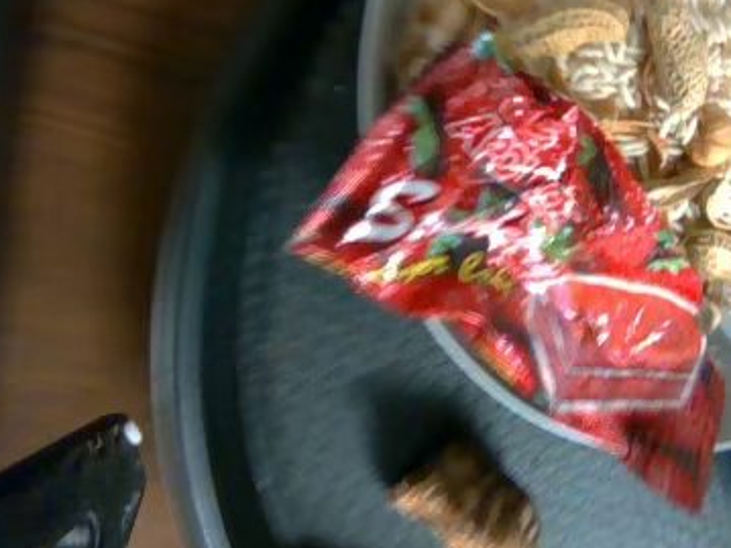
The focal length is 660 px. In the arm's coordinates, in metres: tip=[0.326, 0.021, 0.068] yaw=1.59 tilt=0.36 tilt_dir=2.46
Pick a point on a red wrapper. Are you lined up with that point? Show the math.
Red wrapper: at (485, 223)
Where the gripper would land: (389, 290)
Gap right in the picture ≈ 0.015 m
Gap up in the picture ≈ 0.024 m
Picture right, in the arm's axes = (cos(yaw), sin(yaw)) = (cos(1.59), sin(1.59)) = (-0.019, 1.000)
Picture up, in the arm's axes = (-sin(yaw), cos(yaw)) = (-1.000, -0.019)
Move = gap right × picture right + gap up × picture up = 0.015 × (-0.019, 1.000) + 0.024 × (-1.000, -0.019) = (-0.024, 0.015) m
Target = tip + move = (0.326, 0.021) + (-0.024, 0.015) = (0.302, 0.036) m
Distance to move = √((-0.024)² + 0.015²) = 0.028 m
Lined up (within 0.02 m)? 0.028 ≥ 0.02, so no
